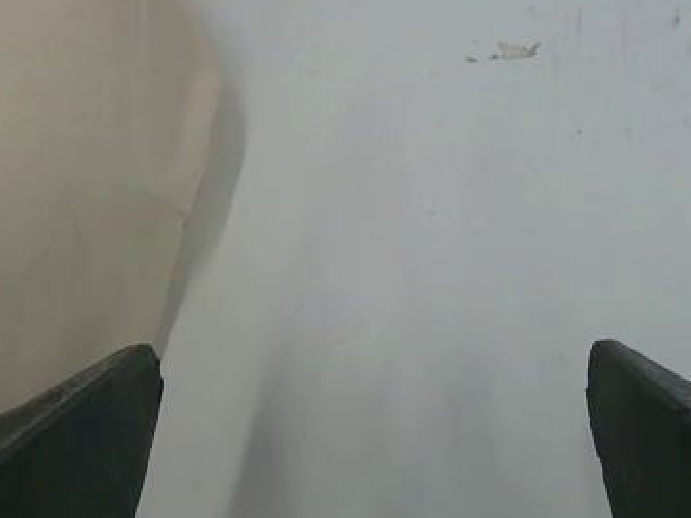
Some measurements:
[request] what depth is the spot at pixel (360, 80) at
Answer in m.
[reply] Approximately 0.276 metres.
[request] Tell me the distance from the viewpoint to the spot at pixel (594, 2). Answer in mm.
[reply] 289 millimetres.
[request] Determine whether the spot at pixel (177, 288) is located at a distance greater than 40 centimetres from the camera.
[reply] no
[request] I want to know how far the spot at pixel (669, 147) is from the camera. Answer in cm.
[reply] Its depth is about 24.9 centimetres.
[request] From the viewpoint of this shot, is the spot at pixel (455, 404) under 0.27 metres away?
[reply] yes
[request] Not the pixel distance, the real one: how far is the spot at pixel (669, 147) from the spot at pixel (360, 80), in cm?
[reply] Approximately 11.2 centimetres.
